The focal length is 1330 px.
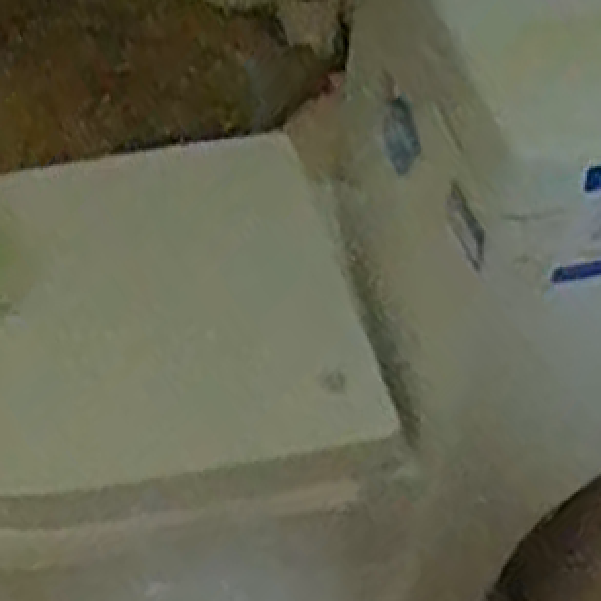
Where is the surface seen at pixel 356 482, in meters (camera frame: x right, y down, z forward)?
(0.044, 0.144, 1.054)

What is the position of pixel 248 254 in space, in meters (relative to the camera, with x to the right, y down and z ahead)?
(-0.047, -0.041, 1.207)

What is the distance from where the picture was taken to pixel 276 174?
1190mm

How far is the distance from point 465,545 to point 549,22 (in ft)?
1.701

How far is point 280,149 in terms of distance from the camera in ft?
3.908

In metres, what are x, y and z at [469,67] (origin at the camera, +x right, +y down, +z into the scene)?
(0.113, -0.157, 0.947)

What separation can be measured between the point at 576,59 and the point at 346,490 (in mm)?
360

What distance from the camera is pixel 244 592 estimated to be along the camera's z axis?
132.4 cm

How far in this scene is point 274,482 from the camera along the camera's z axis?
3.371 ft

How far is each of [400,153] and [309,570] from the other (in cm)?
49.9

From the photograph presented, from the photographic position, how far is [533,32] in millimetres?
942

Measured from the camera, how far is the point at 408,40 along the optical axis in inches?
39.07

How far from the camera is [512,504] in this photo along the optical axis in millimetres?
1235

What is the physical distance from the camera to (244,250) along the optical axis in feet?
3.960

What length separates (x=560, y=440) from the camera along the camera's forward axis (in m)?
1.206

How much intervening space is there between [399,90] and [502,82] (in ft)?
0.295
